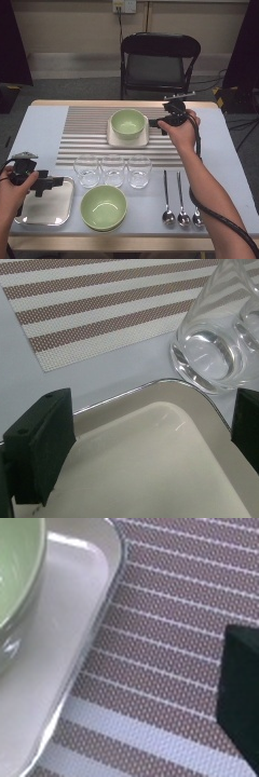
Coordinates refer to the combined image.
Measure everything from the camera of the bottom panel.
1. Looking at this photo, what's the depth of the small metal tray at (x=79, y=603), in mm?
~224 millimetres
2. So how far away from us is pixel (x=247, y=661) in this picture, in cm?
~9.6 centimetres
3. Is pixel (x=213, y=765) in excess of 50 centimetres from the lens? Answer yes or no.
no
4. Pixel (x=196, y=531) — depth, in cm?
~24.6 centimetres
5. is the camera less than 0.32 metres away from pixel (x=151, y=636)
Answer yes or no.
yes
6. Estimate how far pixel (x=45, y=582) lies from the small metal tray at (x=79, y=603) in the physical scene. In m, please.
~0.022 metres
